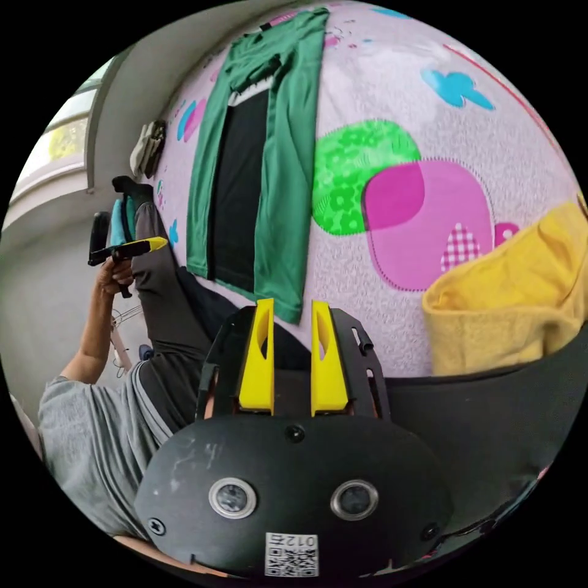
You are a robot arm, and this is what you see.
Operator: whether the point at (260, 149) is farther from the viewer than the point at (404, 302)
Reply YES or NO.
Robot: YES
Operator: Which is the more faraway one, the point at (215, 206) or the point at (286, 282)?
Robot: the point at (215, 206)
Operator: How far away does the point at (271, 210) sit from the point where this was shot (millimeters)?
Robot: 207 millimeters
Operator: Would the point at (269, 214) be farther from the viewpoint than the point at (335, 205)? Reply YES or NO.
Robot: YES
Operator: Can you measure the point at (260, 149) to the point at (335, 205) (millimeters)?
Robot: 157 millimeters
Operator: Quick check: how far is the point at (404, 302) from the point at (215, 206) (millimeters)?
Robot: 363 millimeters
